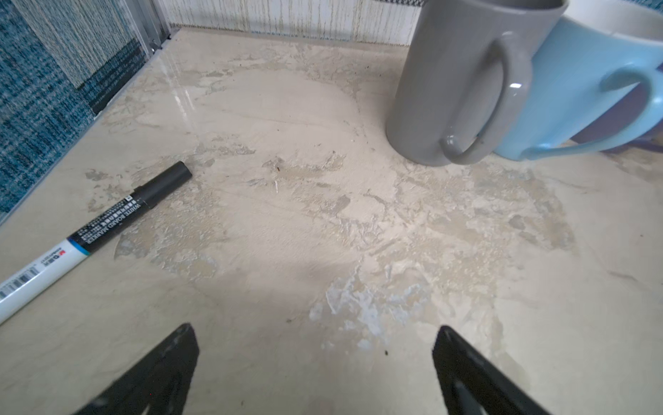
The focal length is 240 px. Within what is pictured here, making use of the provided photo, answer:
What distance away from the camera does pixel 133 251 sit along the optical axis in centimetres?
15.6

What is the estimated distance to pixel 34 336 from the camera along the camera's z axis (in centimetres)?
12.5

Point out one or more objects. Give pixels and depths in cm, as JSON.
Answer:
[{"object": "grey mug", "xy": [452, 87], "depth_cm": 16.9}, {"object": "light blue mug", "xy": [583, 79], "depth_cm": 17.0}, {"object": "whiteboard marker", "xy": [99, 224], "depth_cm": 14.9}]

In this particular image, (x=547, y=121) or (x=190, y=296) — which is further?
(x=547, y=121)

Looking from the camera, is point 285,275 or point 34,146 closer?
point 285,275

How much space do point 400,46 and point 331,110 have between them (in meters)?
0.190

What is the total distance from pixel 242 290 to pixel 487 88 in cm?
20.2

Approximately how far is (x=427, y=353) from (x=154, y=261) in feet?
0.587

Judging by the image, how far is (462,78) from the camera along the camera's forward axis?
0.162m

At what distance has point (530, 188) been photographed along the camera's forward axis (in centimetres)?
22.4

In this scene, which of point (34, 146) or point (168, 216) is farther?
point (34, 146)

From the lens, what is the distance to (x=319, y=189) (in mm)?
200

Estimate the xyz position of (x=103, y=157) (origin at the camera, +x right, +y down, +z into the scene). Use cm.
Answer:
(-19.9, -4.1, 19.6)

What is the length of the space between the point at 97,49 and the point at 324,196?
0.352 m

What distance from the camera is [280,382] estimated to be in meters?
0.129

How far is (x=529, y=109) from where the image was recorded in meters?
0.200

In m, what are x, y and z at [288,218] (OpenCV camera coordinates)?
(-0.034, 0.007, 0.182)

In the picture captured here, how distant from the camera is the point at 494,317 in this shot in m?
0.159
